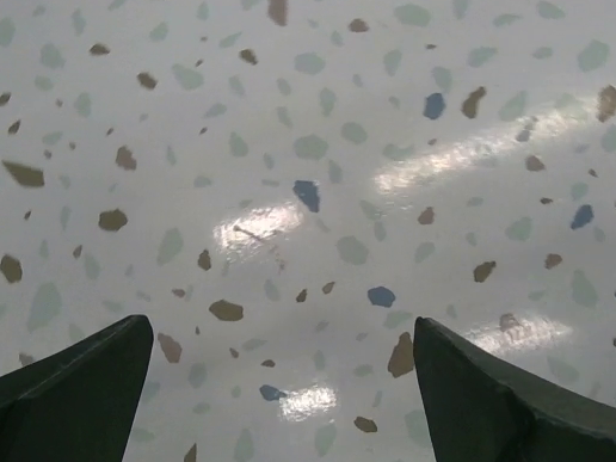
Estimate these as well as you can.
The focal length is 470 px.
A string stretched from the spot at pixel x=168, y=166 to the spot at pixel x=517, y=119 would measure 20.7 cm.
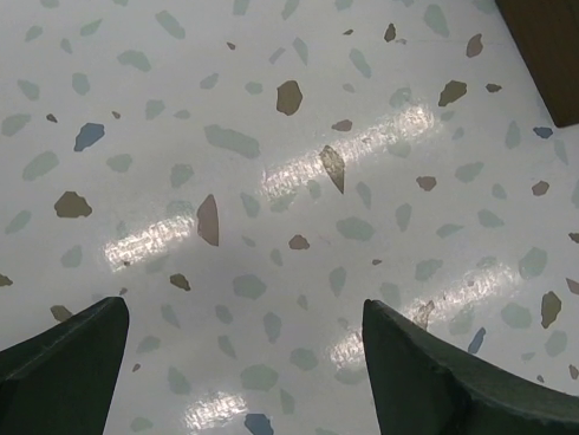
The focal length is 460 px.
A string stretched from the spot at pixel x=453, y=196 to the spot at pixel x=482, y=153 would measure 3.0 cm.
